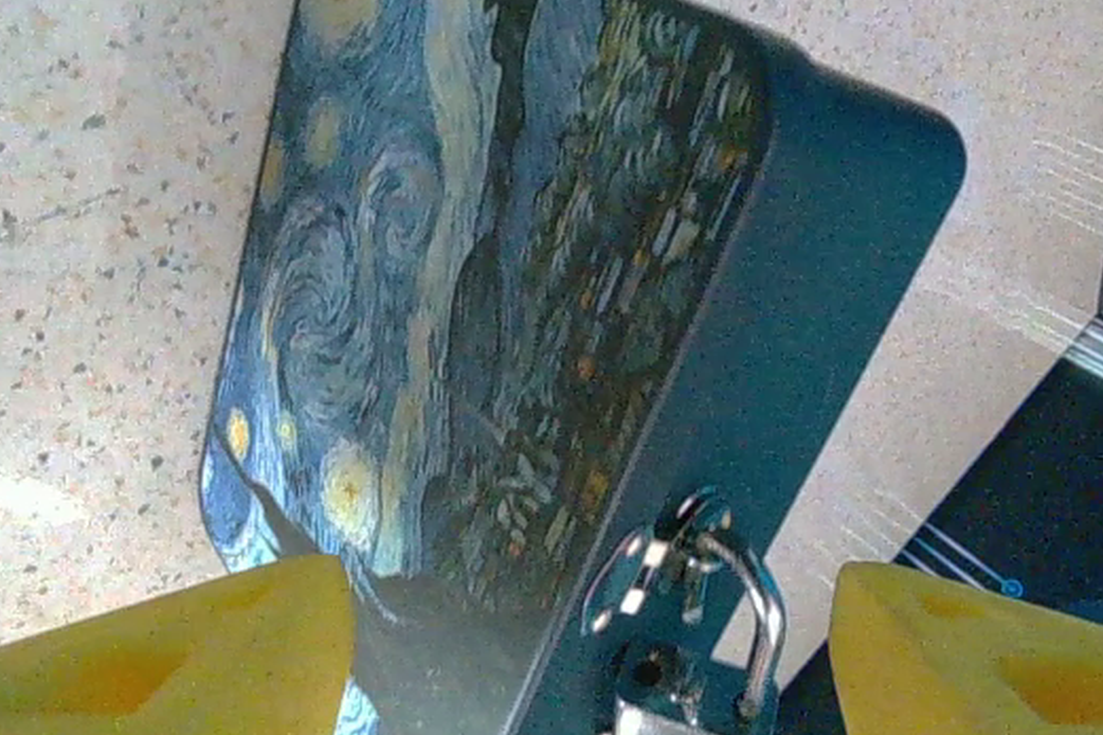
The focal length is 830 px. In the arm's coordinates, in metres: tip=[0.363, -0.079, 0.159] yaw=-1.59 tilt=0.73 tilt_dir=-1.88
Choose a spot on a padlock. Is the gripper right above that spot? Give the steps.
Padlock: pixel (693, 719)
Spot straight below the gripper: (163, 143)
Gap right in the picture ≈ 0.026 m
Gap up in the picture ≈ -0.070 m
Picture right, in the arm's axes = (cos(yaw), sin(yaw)) = (cos(-1.59), sin(-1.59)) = (-0.019, -1.000)
Picture up, in the arm's axes = (-sin(yaw), cos(yaw)) = (1.000, -0.019)
Move = gap right · picture right + gap up · picture up = 0.026 · (-0.019, -1.000) + (-0.070) · (1.000, -0.019) = (-0.070, -0.025) m
Target = tip + move = (0.363, -0.079) + (-0.070, -0.025) = (0.293, -0.104) m
Length of the move = √((-0.070)² + (-0.025)²) = 0.074 m
Lined up (within 0.02 m)? 0.074 ≥ 0.02, so no
